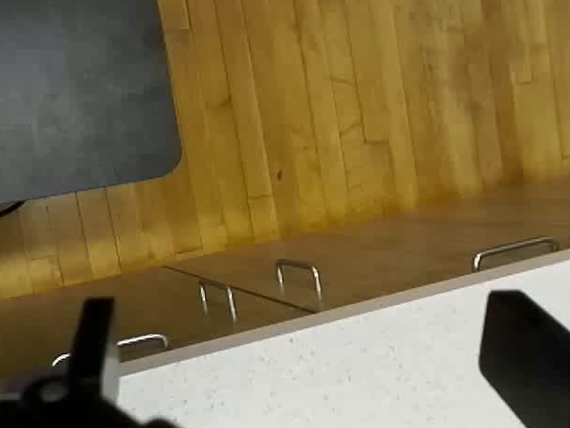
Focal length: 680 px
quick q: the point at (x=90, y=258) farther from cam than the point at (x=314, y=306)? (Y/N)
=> Y
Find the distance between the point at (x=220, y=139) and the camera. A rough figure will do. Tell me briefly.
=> The point at (x=220, y=139) appears at a camera distance of 1.4 m.
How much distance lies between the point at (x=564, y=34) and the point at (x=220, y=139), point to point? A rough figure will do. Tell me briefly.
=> The point at (x=220, y=139) lies at a distance from the point at (x=564, y=34) of about 0.9 m.
